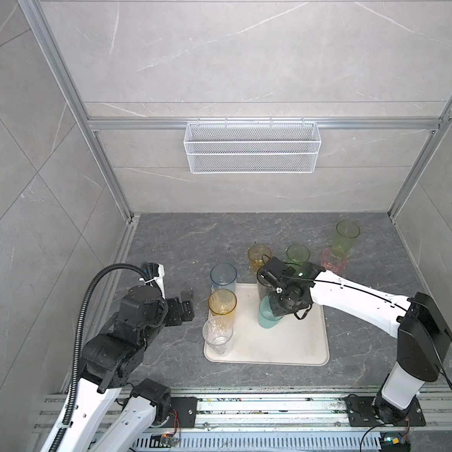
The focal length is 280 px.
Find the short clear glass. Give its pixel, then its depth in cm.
(217, 336), 87.8 cm
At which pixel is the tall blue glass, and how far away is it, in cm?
(224, 272), 87.4 cm
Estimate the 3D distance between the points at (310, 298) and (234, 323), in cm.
40.2
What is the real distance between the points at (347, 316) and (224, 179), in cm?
69.5
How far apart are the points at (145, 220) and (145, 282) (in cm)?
69.8
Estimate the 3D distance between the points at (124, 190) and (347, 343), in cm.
103.9
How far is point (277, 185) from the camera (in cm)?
115.6
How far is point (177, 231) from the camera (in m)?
1.170
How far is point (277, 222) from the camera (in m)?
1.211
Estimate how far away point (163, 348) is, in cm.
86.7
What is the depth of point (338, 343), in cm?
87.4
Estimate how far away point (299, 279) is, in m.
0.601
